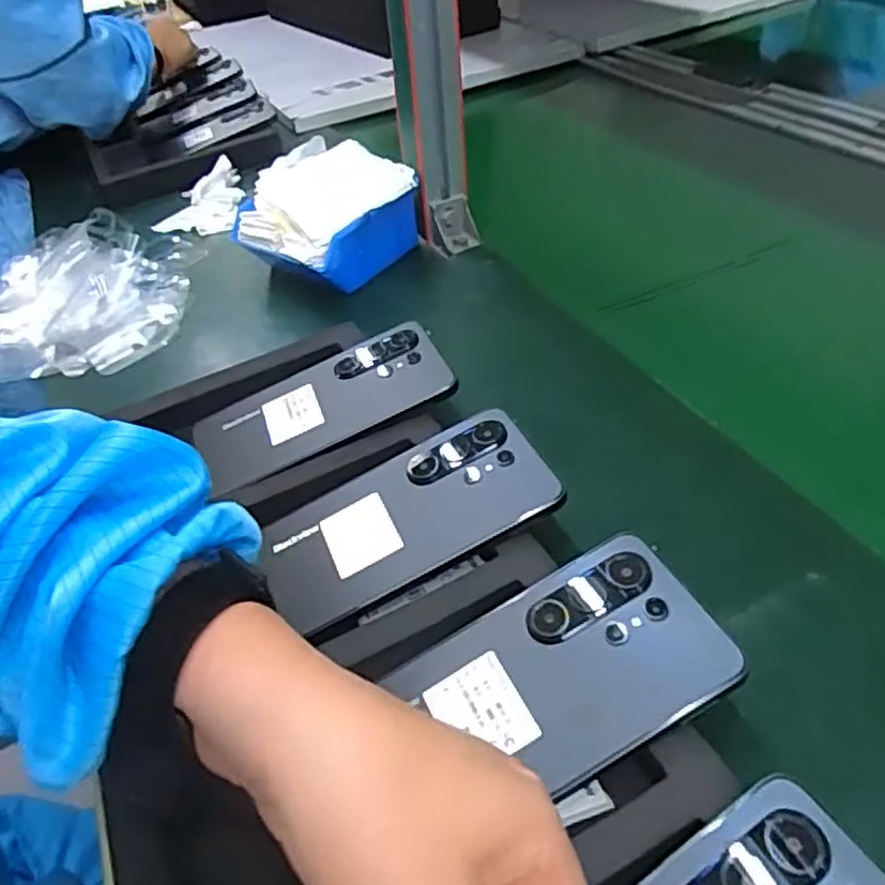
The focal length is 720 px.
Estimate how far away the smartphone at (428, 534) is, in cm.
38.0
